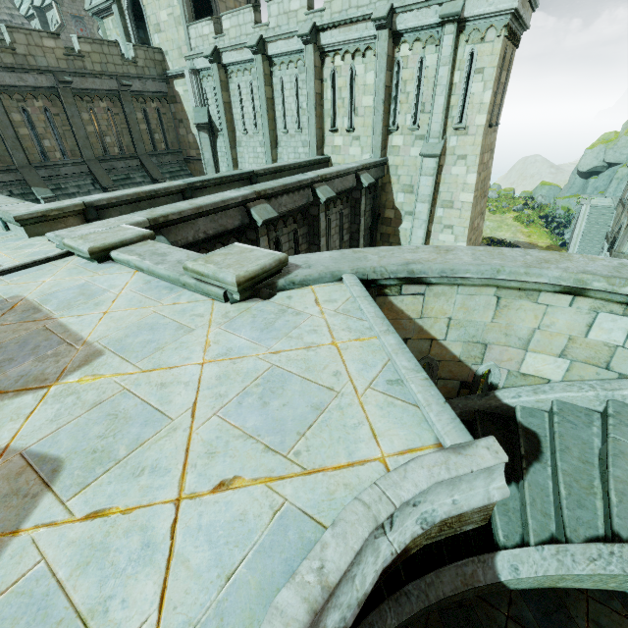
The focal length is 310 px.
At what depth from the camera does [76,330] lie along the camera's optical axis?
3.39 metres

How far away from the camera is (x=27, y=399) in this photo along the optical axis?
8.29 feet

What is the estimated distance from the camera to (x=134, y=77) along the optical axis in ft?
62.1

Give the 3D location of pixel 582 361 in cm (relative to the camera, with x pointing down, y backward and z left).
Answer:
(66, -434, -371)

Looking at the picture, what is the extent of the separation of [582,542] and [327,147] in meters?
17.7

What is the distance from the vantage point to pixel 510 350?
472 centimetres

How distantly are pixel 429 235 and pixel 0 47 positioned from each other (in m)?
21.7

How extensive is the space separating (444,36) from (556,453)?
574 inches

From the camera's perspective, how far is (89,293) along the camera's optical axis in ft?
13.6

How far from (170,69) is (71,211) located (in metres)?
18.0

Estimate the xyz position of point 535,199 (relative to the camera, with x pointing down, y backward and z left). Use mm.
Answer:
(-15768, -43312, -30522)

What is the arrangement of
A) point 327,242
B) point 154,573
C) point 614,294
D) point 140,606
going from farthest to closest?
point 327,242 > point 614,294 > point 154,573 > point 140,606

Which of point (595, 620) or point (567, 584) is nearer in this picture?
point (567, 584)

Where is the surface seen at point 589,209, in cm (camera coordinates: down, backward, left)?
(-1046, -3142, -2754)

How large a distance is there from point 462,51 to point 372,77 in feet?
12.3

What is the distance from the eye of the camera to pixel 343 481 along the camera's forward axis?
6.10 ft

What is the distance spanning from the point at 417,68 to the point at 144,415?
52.8 ft

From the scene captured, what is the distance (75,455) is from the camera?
2074mm

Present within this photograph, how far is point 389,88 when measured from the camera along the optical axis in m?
13.7

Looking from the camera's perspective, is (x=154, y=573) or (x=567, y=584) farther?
(x=567, y=584)

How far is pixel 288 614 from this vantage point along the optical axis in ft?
4.33

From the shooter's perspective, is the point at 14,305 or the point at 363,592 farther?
the point at 14,305

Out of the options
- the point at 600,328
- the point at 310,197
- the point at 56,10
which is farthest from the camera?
the point at 56,10
